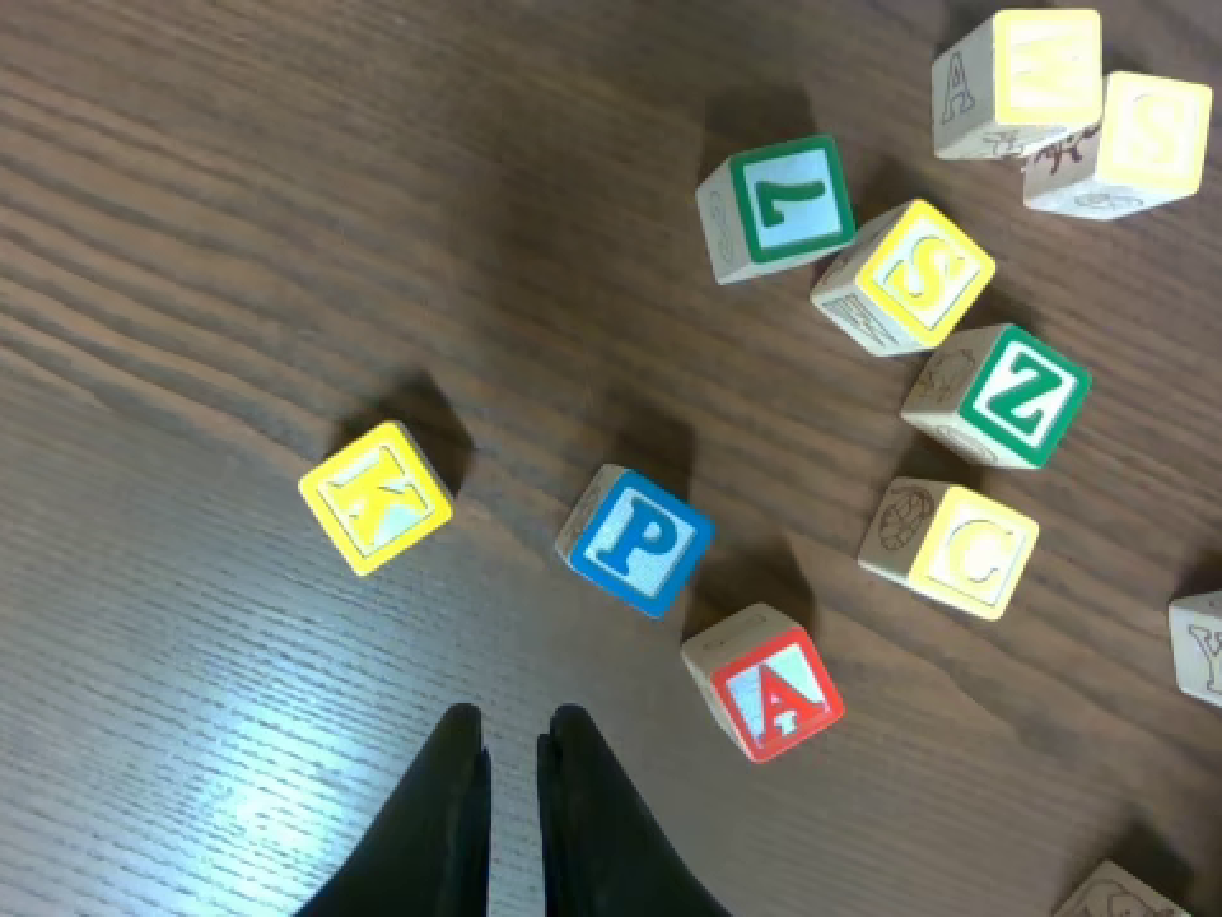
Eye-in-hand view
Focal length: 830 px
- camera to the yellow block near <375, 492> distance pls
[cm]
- about 21.4 cm
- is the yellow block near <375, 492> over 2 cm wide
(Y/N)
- Y
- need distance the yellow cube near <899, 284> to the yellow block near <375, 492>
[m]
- about 0.150 m
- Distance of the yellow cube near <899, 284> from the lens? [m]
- about 0.221 m
